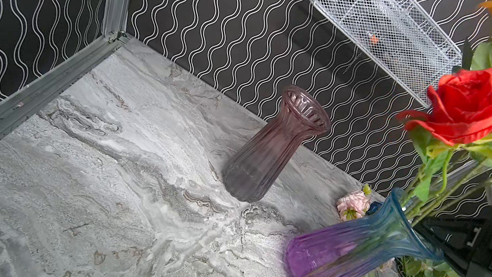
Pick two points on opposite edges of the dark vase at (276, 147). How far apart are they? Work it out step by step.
True size ≈ 22.5 cm
Opposite edges: (237, 198), (314, 99)
Size in the image = √((314 - 237)² + (198 - 99)²) = 125 px
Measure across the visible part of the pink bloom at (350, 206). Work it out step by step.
True size ≈ 9.6 cm
Opposite edges: (338, 211), (368, 200)
Size in the image = √((368 - 338)² + (211 - 200)²) = 32 px
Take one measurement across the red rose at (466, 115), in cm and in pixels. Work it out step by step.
True size ≈ 6.2 cm
Opposite edges: (447, 75), (478, 139)
Size in the image = √((478 - 447)² + (139 - 75)²) = 71 px
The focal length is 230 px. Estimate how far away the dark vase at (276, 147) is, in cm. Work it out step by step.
Depth = focal length · true size / size in the image = 230 · 22.5 / 125 = 41.4 cm
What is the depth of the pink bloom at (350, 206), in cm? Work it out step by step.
Depth = focal length · true size / size in the image = 230 · 9.6 / 32 = 69.0 cm
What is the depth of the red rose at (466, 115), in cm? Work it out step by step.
Depth = focal length · true size / size in the image = 230 · 6.2 / 71 = 20.1 cm
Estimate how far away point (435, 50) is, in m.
0.54
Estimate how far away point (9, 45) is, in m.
0.34
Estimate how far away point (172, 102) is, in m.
0.54
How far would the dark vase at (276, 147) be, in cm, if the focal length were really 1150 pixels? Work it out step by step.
Depth = focal length · true size / size in the image = 1150 · 22.5 / 125 = 207.0 cm
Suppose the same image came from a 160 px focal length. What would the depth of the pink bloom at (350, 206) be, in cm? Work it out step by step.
Depth = focal length · true size / size in the image = 160 · 9.6 / 32 = 48.0 cm
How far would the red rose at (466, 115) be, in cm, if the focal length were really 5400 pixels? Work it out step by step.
Depth = focal length · true size / size in the image = 5400 · 6.2 / 71 = 471.5 cm
